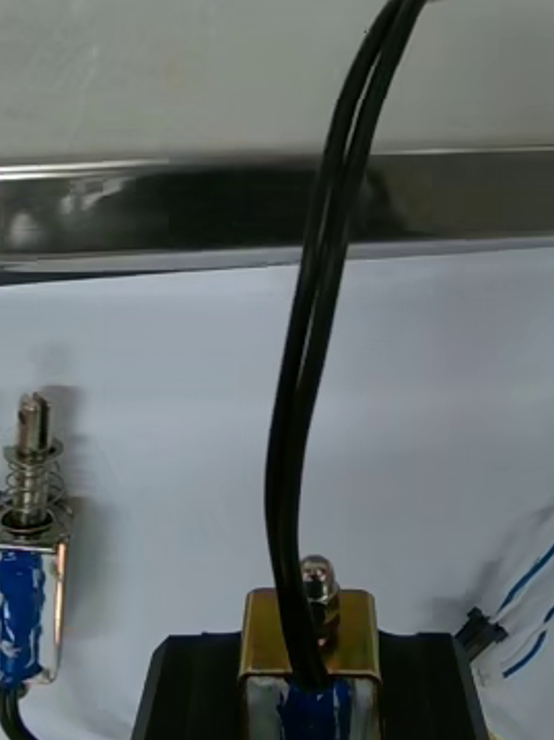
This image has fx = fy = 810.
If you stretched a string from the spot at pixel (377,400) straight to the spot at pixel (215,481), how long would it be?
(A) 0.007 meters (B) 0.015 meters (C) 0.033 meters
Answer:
C
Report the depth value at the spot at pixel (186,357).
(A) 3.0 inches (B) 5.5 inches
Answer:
B
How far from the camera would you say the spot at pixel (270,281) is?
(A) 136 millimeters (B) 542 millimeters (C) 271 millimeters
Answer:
A
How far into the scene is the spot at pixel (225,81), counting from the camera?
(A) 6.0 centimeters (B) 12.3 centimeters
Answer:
B
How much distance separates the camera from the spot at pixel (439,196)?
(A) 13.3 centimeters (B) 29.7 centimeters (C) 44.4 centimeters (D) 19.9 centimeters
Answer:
A
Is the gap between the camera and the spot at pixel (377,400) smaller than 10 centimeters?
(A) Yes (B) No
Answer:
B
